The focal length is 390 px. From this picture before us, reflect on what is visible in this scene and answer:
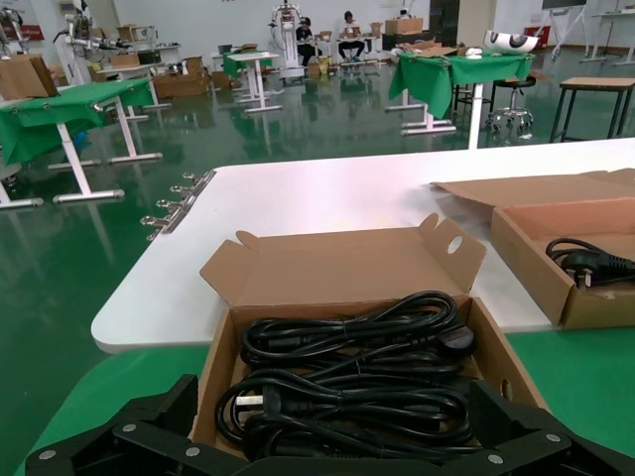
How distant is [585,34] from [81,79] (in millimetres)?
6129

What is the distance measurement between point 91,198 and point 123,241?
820 mm

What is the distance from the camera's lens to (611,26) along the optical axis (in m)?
4.573

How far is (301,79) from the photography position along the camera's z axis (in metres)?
5.534

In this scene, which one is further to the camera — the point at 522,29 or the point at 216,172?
the point at 522,29

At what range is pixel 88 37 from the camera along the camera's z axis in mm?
4298

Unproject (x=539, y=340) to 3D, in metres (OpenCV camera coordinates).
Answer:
(0.212, 0.099, 0.365)

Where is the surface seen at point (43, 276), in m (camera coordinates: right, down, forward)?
(-1.311, 0.194, 1.859)

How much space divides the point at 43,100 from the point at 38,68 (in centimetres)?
22.2

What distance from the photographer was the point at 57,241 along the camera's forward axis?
85.48 inches

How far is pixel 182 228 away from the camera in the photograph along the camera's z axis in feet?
2.059

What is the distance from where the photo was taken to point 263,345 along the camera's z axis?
36.0 cm

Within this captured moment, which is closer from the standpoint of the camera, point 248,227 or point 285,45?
point 248,227

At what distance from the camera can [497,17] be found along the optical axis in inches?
188.78

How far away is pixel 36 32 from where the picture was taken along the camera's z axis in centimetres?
432.0

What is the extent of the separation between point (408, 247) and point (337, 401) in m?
0.249

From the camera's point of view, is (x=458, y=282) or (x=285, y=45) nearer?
(x=458, y=282)

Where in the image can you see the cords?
[346, 337]
